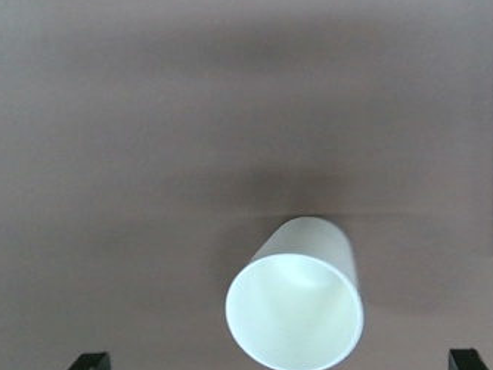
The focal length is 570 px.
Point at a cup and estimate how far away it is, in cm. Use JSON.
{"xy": [292, 302], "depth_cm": 37.5}
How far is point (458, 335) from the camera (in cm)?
39.9
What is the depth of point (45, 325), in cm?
43.3
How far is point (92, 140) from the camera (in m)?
0.390
